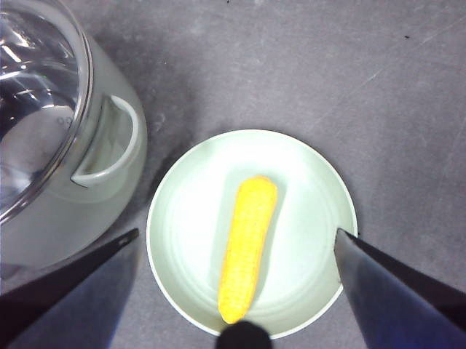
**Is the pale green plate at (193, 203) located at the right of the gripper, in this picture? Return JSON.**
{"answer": false}

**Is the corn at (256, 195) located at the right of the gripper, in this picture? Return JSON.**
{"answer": true}

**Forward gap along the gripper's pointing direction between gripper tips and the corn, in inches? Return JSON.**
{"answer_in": 6.5}

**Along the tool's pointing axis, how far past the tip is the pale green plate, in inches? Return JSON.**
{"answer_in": 7.8}

